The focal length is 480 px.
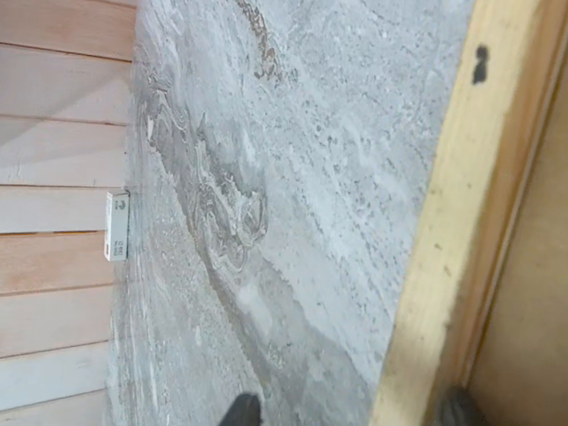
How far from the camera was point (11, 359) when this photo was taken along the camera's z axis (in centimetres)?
61.2

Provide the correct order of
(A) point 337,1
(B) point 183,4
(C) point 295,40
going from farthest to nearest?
(B) point 183,4 → (C) point 295,40 → (A) point 337,1

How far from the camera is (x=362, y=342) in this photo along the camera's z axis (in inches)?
5.78

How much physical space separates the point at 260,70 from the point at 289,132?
0.039 metres

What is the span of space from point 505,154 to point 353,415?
0.101 meters

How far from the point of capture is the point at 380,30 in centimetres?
13.3

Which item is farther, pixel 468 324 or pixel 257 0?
pixel 257 0

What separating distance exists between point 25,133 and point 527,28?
0.550 meters

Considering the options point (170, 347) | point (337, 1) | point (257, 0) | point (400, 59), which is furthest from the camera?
point (170, 347)

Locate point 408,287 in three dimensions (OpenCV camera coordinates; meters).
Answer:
(0.025, 0.014, 0.097)

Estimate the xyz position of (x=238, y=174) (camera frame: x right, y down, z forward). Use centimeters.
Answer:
(-2.0, -1.8, 23.1)

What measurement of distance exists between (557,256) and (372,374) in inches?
3.08

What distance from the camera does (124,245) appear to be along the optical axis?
1.539ft

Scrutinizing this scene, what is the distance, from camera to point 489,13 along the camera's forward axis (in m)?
0.075

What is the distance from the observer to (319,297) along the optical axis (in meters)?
0.169

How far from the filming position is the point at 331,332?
0.162 meters

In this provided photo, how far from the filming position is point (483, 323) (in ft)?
0.295

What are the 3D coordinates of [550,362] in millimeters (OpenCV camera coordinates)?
(45, 24, 79)

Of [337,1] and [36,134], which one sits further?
[36,134]

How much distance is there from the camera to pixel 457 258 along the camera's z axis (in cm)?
8.5

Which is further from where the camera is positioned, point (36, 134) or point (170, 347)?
point (36, 134)

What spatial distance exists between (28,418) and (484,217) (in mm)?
690
